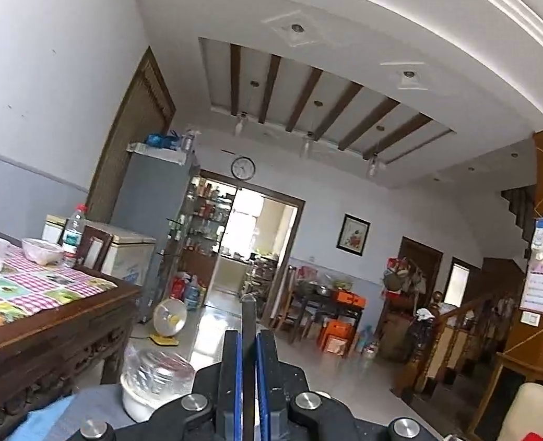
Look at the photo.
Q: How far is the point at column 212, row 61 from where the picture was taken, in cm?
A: 295.7 cm
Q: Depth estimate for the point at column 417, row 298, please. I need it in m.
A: 5.005 m
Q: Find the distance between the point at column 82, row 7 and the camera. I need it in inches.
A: 53.1 in
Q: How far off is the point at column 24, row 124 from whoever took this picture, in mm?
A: 1281 mm
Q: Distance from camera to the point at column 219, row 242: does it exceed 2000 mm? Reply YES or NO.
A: YES
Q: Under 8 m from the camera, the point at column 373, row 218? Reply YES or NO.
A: YES
